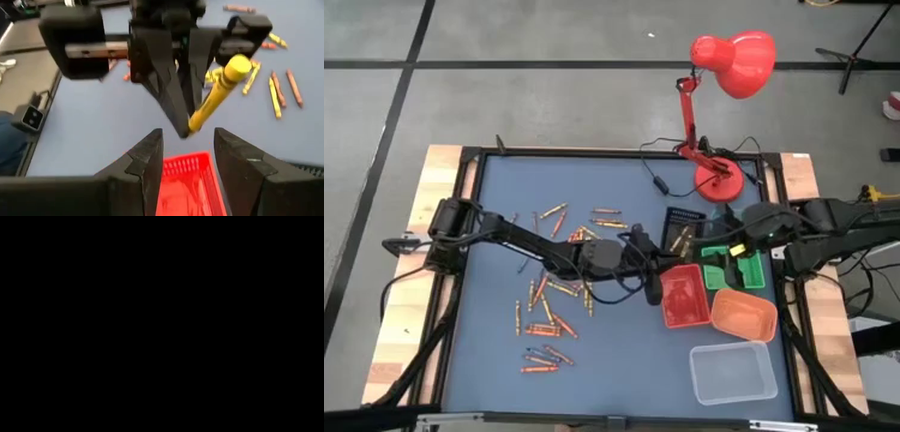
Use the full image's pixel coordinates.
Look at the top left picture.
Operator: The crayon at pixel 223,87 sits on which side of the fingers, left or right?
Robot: Right
